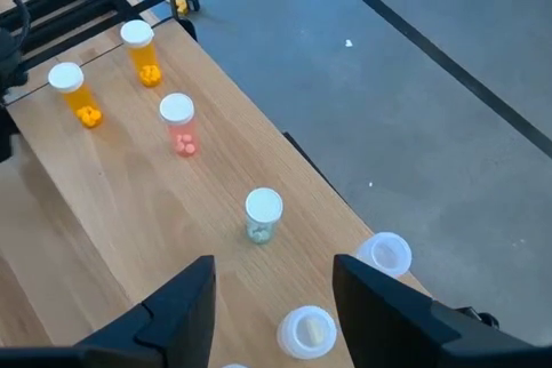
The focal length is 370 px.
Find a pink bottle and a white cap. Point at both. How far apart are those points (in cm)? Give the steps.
Pink bottle: pixel (177, 106), depth ≈ 28.9 cm
White cap: pixel (137, 32), depth ≈ 31.7 cm
Gap in the image plane ≈ 8.2 cm
Depth gap = 31.7 − 28.9 = 2.8 cm
Straight-line distance = √(gap in the image plane² + depth gap²) = √(8.2² + 2.8²) = 8.7 cm
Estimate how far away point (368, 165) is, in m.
1.461
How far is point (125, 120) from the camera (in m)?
0.352
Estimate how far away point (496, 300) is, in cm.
129.5
